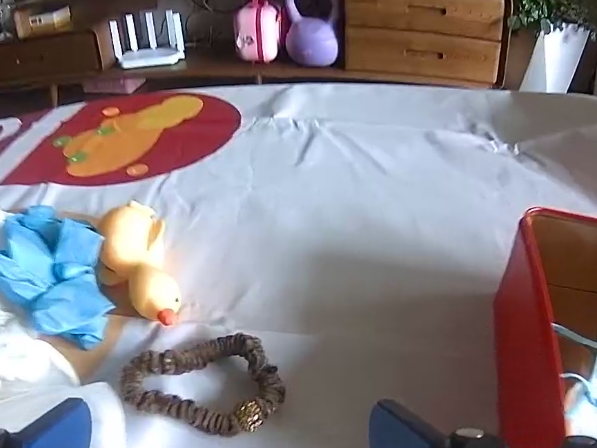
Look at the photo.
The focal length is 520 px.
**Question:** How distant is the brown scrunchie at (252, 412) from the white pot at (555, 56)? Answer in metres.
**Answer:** 1.607 m

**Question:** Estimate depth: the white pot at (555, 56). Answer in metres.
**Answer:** 1.246 m

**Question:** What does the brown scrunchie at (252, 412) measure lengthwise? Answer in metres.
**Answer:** 0.072 m

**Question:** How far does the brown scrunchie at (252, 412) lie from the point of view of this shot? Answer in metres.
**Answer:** 0.229 m

